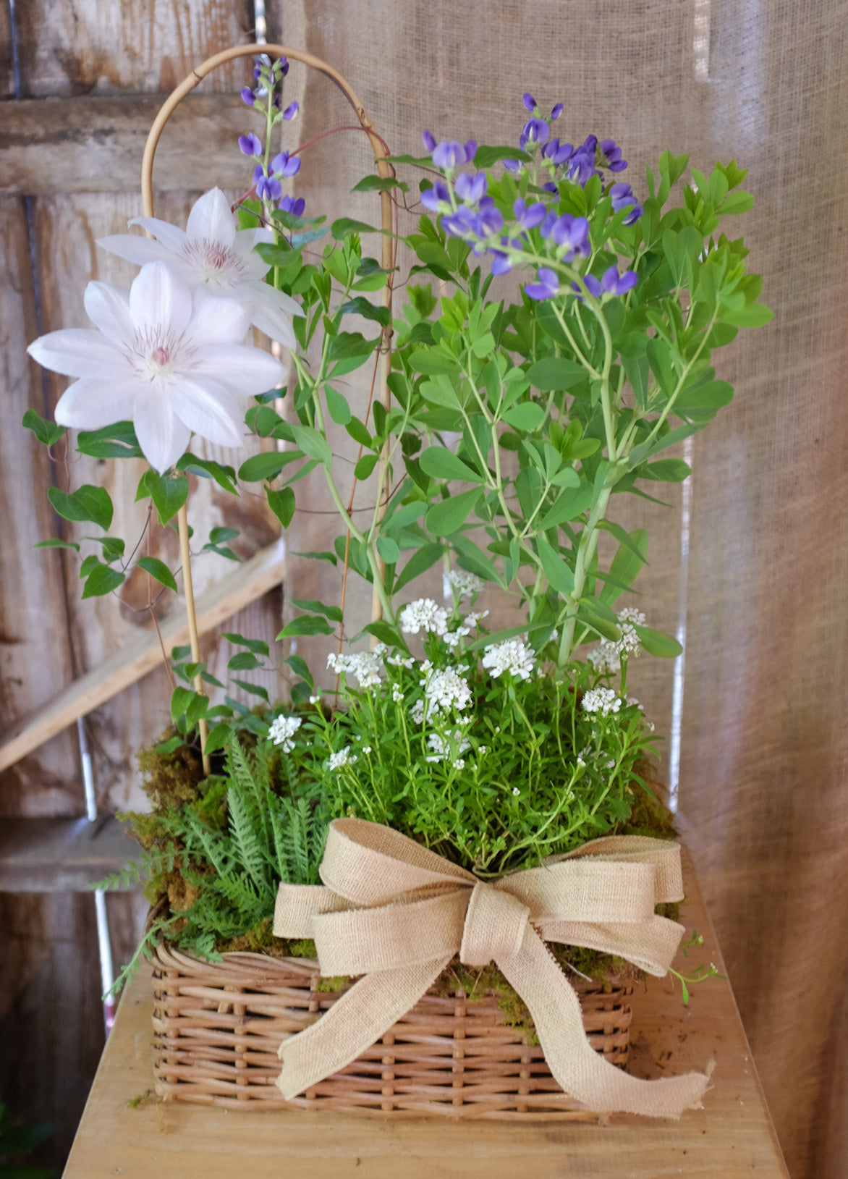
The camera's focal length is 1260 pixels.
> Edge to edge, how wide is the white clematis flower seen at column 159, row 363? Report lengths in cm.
It measures about 14.9 cm.
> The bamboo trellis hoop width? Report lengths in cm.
16.5 cm, roughly.
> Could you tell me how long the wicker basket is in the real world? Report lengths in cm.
It measures roughly 31.1 cm.
